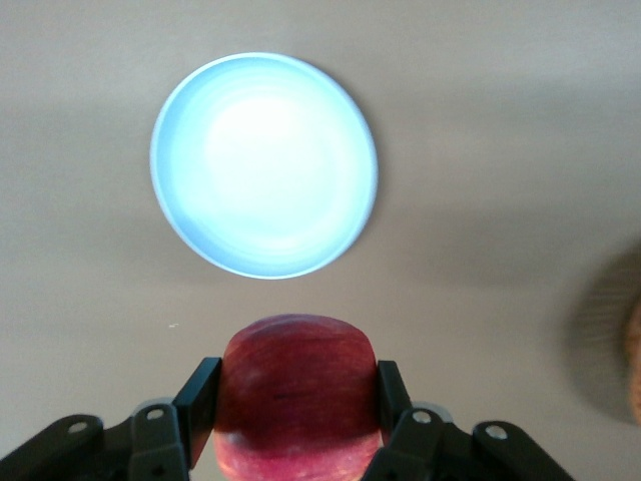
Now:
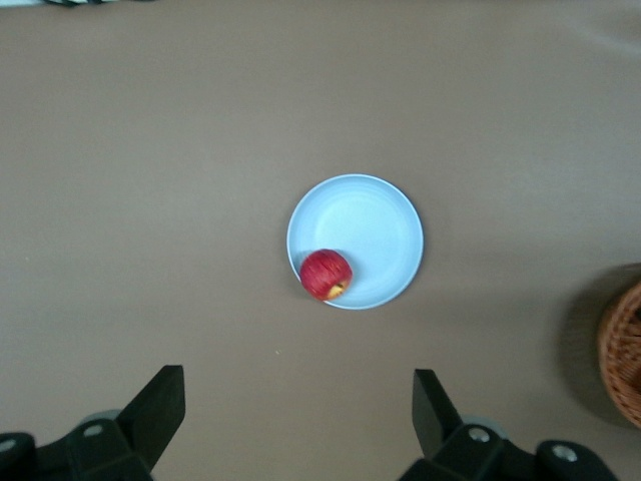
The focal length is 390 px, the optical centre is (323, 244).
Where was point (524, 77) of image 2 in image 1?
out of view
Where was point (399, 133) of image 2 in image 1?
out of view
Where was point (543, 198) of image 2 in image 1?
[597, 99]
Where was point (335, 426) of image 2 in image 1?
hidden
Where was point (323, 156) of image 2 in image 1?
[202, 15]
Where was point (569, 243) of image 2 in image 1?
[624, 179]
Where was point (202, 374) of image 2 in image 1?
[79, 348]
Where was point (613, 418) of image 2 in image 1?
[625, 414]
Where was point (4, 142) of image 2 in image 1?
out of view
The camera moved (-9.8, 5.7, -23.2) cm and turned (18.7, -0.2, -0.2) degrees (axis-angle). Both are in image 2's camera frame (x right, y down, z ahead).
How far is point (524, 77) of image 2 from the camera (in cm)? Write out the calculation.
Match in image 1: out of view, so can't triangulate
Depth ~ 56.0 cm
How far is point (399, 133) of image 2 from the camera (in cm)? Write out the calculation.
Match in image 1: out of view, so can't triangulate
Depth ~ 58.2 cm
